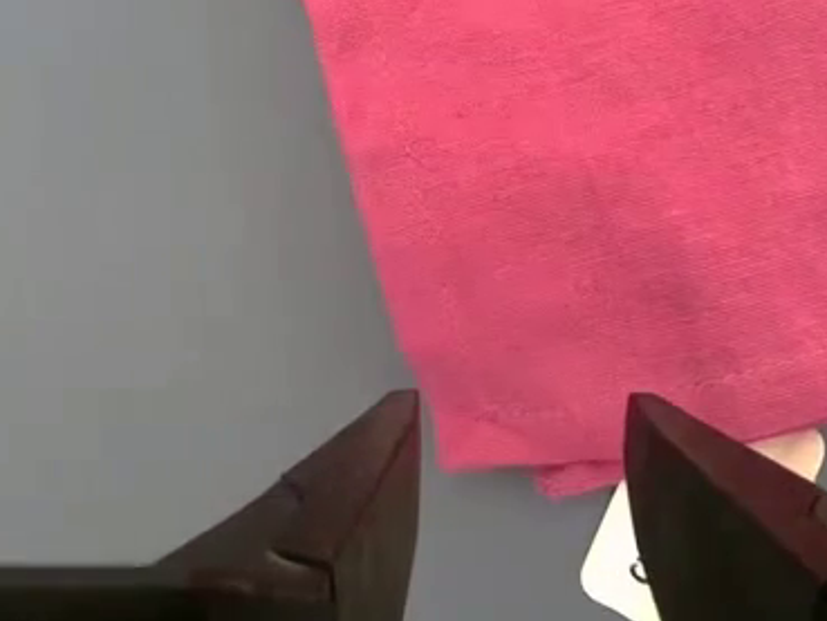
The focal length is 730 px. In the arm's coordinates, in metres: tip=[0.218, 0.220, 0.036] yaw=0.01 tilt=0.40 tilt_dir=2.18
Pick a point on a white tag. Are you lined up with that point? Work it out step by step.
White tag: at (617, 570)
Spot straight below the gripper: (558, 378)
Offset right in the image ≈ 0.013 m
Offset up in the image ≈ -0.040 m
Image right, in the arm's axes = (cos(yaw), sin(yaw)) = (cos(0.01), sin(0.01)) = (1.000, 0.010)
Image up, in the arm's axes = (-sin(yaw), cos(yaw)) = (-0.010, 1.000)
Move = offset right * image right + offset up * image up = 0.013 * (1.000, 0.010) + (-0.040) * (-0.010, 1.000) = (0.013, -0.040) m
Goal = tip + move = (0.218, 0.220) + (0.013, -0.040) = (0.231, 0.180) m
Length of the move = sqrt(0.013^2 + (-0.040)^2) = 0.042 m
Lined up (within 0.02 m)? 0.042 >= 0.02, so no
